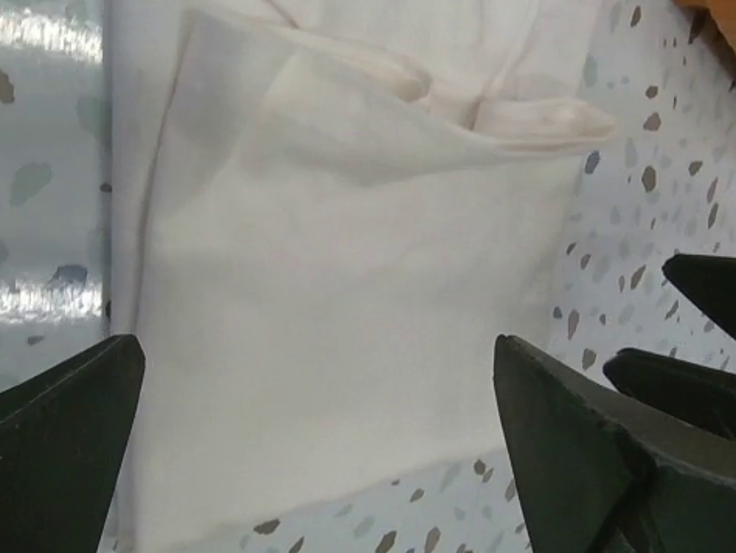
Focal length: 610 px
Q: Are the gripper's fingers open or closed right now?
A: They are open.
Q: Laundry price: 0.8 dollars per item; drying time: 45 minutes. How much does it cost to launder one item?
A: Laundering one item costs 0.8 dollars.
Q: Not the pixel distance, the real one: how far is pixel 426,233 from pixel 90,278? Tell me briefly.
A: distance from pixel 426,233 to pixel 90,278 is roughly 0.153 m
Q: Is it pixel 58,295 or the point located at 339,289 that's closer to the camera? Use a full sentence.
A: Between pixel 58,295 and the point located at 339,289, the one that comes first in depth is pixel 58,295.
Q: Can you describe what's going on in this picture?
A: A pale, off-white piece of fabric lies folded on a light surface covered in scattered speckles. Dark gripper fingers reach in from the lower left and the right side. A bit of something orange-brown peeks in at the top right corner.
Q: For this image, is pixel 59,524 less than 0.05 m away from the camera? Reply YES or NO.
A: NO
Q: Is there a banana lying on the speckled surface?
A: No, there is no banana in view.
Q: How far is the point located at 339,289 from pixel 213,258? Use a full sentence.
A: The actual distance between the point located at 339,289 and pixel 213,258 is close to 0.063 m.
